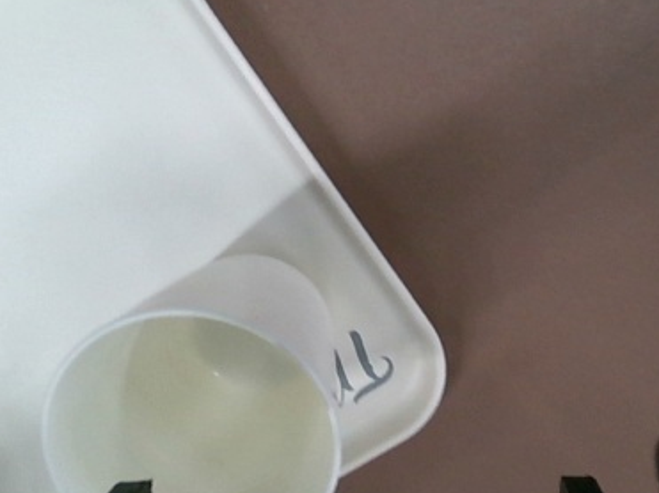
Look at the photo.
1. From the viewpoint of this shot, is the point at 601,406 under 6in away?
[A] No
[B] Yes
A
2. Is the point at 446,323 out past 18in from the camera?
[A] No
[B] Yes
A
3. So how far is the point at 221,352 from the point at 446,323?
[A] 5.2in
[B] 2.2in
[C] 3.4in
C
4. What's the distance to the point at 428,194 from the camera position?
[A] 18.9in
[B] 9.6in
B
